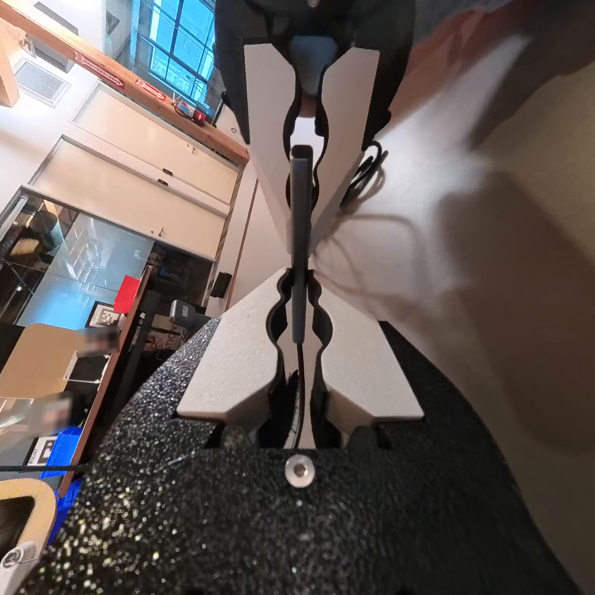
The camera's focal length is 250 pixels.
Estimate depth: point [570, 507]. Use m. Leave out the unit.
0.09
is the camera less than 2m away from point [212, 218]
(yes/no)
no
Does the camera see point [144, 237] from a shorter distance than point [154, 70]? (yes/no)
yes
Give me the depth of point [517, 155]. Use m. Leave out the unit.
0.14
Quick one: depth of point [485, 34]? Use m. Leave out the unit.
0.19
In this picture, how far from the camera is point [109, 88]? Use m. Leave out the unit.
3.94
If I drew a straight line from point [517, 155] to point [570, 507], how long would it be? Use m. Leave out the unit.
0.17
What is the true 3D distance from point [154, 70] to point [109, 88]? Use m. Leave out the unit.
1.09
